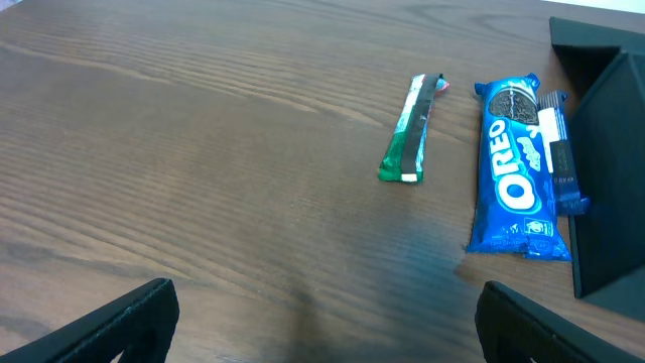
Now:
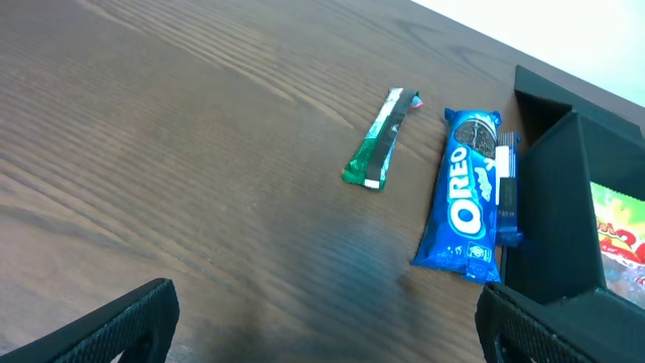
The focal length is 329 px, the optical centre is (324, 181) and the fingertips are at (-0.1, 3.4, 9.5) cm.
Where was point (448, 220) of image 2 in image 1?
[497, 199]
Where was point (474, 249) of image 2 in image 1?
[531, 225]
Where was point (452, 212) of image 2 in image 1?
[500, 190]
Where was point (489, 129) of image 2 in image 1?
[526, 94]
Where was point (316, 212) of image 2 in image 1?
[358, 216]
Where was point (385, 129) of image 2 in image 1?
[413, 120]
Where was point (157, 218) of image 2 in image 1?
[211, 249]
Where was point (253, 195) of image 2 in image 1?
[294, 211]
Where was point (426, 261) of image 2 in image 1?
[482, 246]
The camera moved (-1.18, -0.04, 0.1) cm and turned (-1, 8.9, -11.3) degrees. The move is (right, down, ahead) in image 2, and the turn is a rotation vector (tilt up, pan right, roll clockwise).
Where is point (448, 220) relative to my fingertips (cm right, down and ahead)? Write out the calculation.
Same point in image 1: (497, 199)
Lens distortion: small
Corrected for the turn = (497, 199) rotated by (1, -8.9, 11.3) degrees = (431, 219)
Disparity in x = 431 - 448 = -17 px
Pixels from centre = 431 - 324 = 107 px
Depth = (focal length × move right - pixels from centre × move ahead) / disparity = (329 × (-1.18) - 107 × 0.1) / (-17) = (-388.22 - 10.7) / (-17) = -398.92 / (-17) = 23.5 cm
Right of the camera = (x - centre x) × depth / focal length = (448 - 324) × 23.5 / 329 = 8.9 cm
Down from the camera = (y - centre y) × depth / focal length = (220 - 181) × 23.5 / 329 = 2.8 cm
From the fingertips = (right, down, depth) - fingertips = (8.9, 2.8, 23.5) - (-0.1, 3.4, 9.5) = (9.0, -0.6, 14.0) cm
Between the fingers? no
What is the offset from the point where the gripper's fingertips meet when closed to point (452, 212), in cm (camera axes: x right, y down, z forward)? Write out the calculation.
Same point in image 1: (500, 190)
Lens distortion: small
Corrected for the turn = (500, 190) rotated by (1, -8.9, 11.3) degrees = (435, 211)
Disparity in x = 435 - 452 = -17 px
Pixels from centre = 435 - 324 = 111 px
Depth = (focal length × move right - pixels from centre × move ahead) / disparity = (329 × (-1.18) - 111 × 0.1) / (-17) = (-388.22 - 11.1) / (-17) = -399.32 / (-17) = 23.5 cm
Right of the camera = (x - centre x) × depth / focal length = (452 - 324) × 23.5 / 329 = 9.1 cm
Down from the camera = (y - centre y) × depth / focal length = (212 - 181) × 23.5 / 329 = 2.2 cm
From the fingertips = (right, down, depth) - fingertips = (9.1, 2.2, 23.5) - (-0.1, 3.4, 9.5) = (9.2, -1.2, 14.0) cm
Between the fingers? no
